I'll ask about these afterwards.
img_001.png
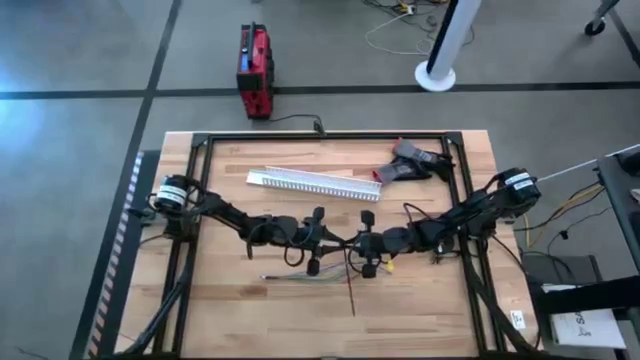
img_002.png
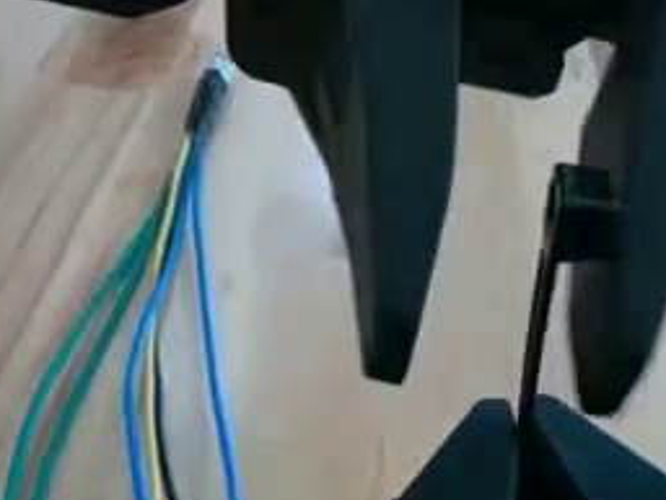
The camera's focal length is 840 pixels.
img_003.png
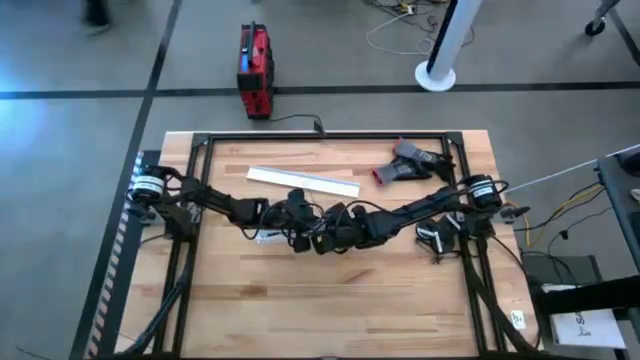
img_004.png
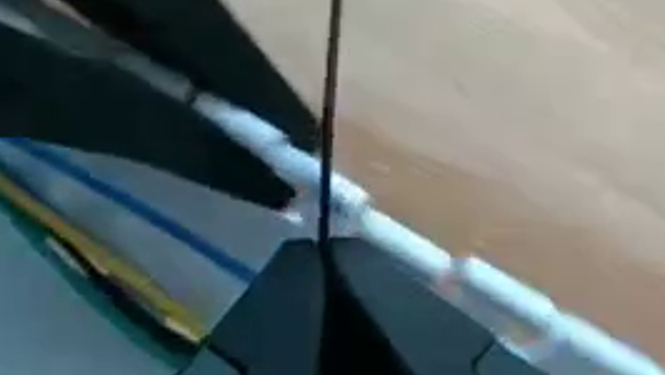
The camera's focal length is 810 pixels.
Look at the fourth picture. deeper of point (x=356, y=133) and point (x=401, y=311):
point (x=356, y=133)
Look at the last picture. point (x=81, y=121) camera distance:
0.099 m
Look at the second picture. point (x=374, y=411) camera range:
0.224 m
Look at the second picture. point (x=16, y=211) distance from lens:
0.272 m
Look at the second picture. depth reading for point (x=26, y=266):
0.255 m
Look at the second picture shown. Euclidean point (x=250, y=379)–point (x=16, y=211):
0.096 m
